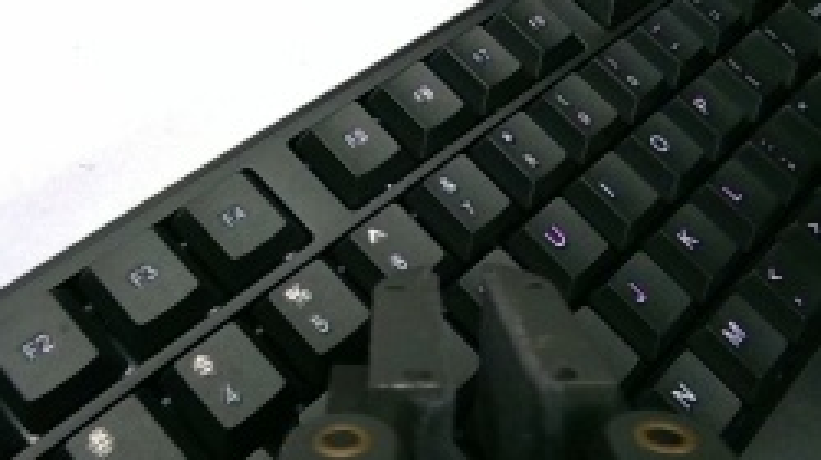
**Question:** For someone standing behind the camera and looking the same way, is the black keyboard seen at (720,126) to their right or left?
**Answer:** right

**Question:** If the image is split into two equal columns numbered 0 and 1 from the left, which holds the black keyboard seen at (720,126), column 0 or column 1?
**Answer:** column 1

